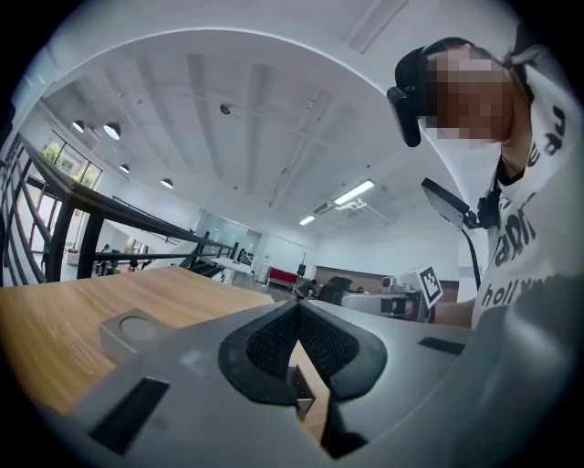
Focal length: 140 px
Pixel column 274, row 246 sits 18 ft from the camera.
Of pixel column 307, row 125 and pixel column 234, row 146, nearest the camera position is pixel column 307, row 125.
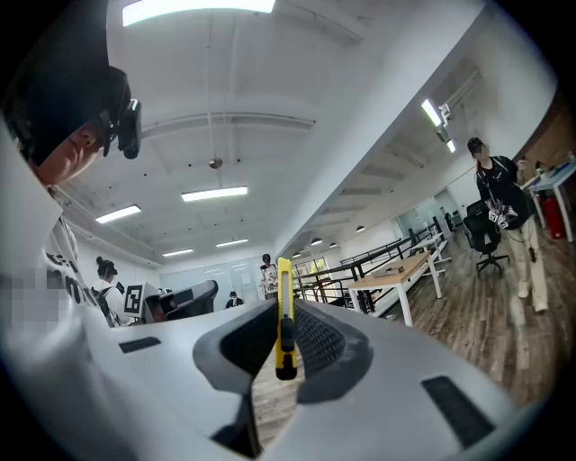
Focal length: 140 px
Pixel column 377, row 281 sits 4 ft from the camera.
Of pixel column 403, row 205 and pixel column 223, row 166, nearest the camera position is pixel column 223, row 166.
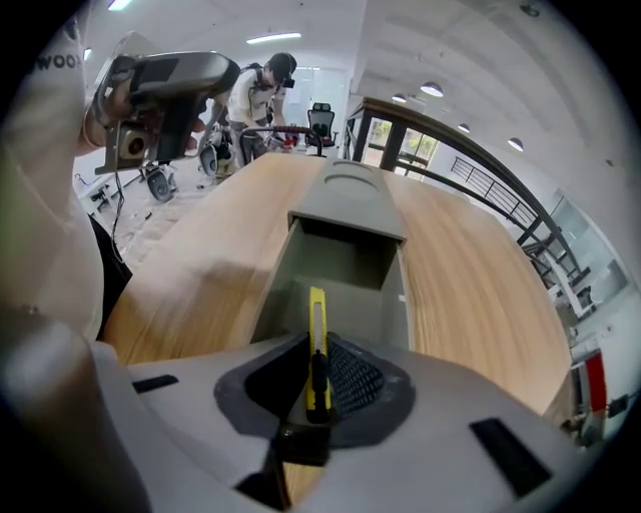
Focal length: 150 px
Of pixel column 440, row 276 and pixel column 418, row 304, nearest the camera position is pixel column 418, row 304.
